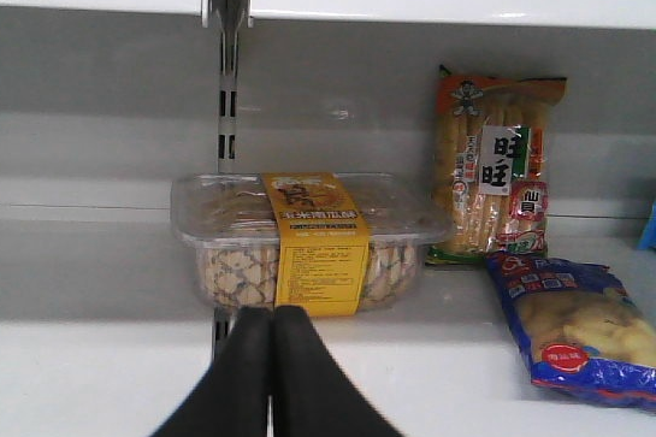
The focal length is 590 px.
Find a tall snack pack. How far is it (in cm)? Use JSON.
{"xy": [491, 187], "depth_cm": 60.2}
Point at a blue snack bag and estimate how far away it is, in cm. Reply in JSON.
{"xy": [585, 340], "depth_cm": 44.1}
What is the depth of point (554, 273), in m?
0.53
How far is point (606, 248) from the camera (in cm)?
66.9
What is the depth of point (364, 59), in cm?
62.3
